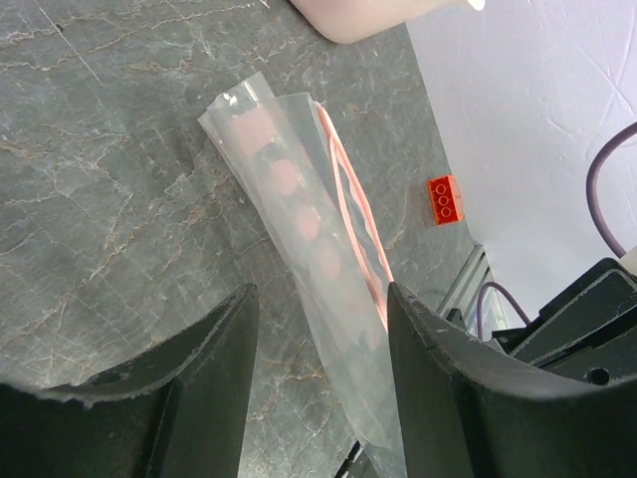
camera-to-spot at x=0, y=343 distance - 7.1 inches.
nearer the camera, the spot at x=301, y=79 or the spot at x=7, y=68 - The spot at x=7, y=68.
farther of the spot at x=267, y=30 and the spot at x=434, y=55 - The spot at x=434, y=55.
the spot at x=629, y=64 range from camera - 21.9 inches.
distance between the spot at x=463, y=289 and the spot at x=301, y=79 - 15.8 inches.
